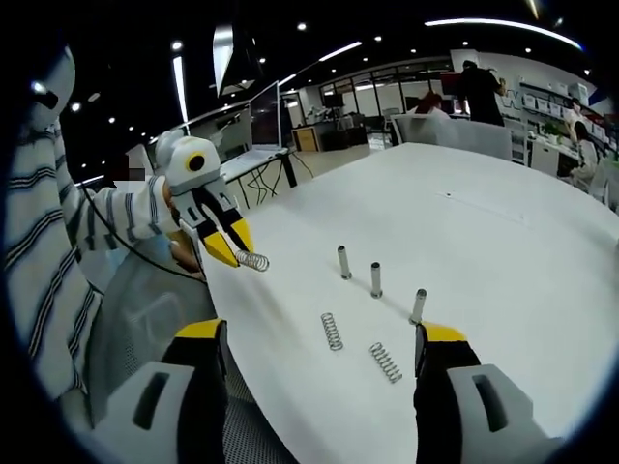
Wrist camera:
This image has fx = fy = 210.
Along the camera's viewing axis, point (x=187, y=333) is 8 cm out.
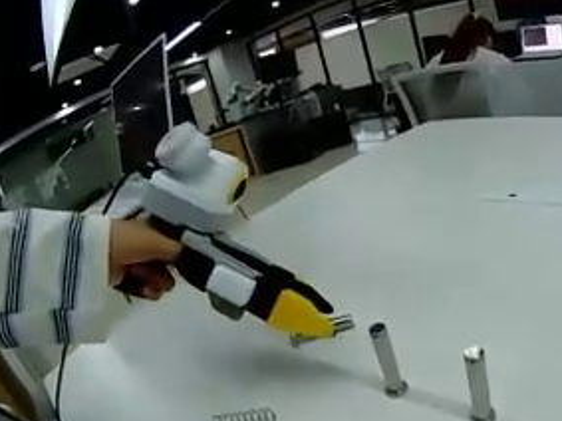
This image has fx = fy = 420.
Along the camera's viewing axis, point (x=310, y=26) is 600 cm out.
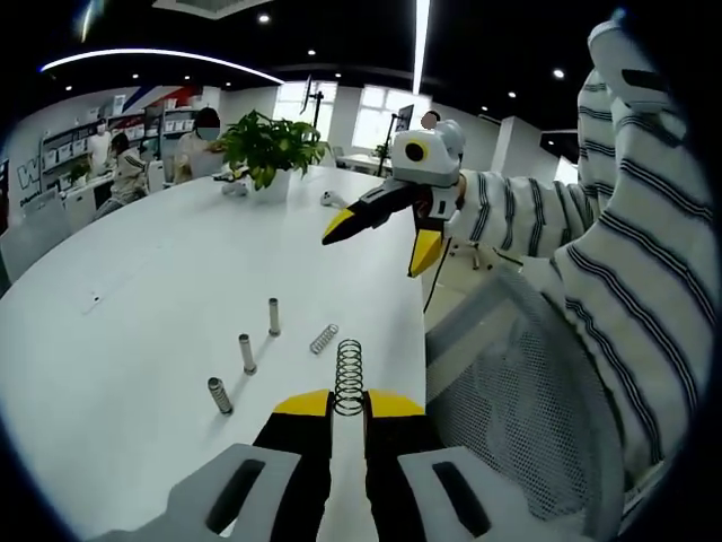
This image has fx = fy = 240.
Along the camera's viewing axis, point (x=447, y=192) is 25 cm out.
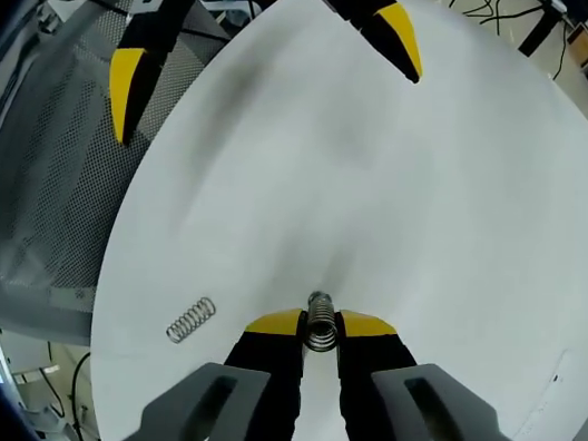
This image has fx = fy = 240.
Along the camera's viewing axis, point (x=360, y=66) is 19 cm out.
